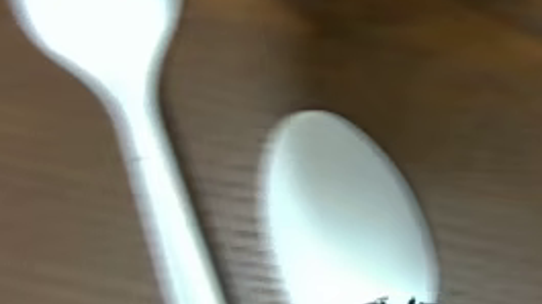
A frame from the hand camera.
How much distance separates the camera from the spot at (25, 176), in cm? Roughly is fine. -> 17 centimeters.
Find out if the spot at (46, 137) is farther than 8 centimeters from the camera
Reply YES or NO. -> YES.
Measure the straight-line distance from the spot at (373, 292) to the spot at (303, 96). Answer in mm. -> 51 millimeters.
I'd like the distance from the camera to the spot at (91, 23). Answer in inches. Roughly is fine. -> 6 inches.
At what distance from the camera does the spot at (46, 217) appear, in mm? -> 176 millimeters.
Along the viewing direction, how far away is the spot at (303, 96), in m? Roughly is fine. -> 0.16 meters.
